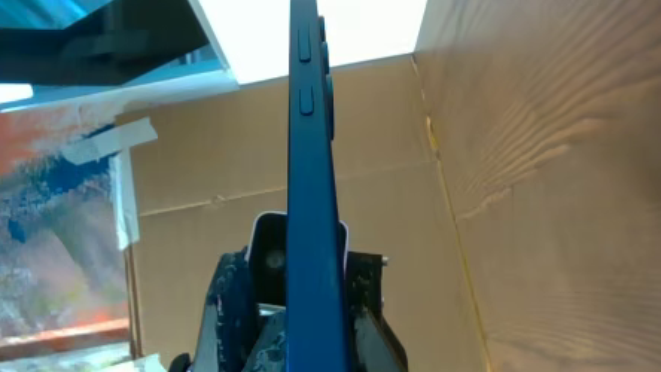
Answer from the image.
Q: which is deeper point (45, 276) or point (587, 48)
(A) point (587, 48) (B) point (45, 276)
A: (B) point (45, 276)
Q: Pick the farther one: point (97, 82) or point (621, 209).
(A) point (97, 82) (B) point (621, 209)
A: (A) point (97, 82)
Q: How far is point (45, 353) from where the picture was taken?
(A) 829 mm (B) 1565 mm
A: (A) 829 mm
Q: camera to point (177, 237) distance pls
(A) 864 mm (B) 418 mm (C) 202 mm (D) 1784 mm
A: (A) 864 mm
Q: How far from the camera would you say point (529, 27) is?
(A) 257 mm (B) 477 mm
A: (B) 477 mm
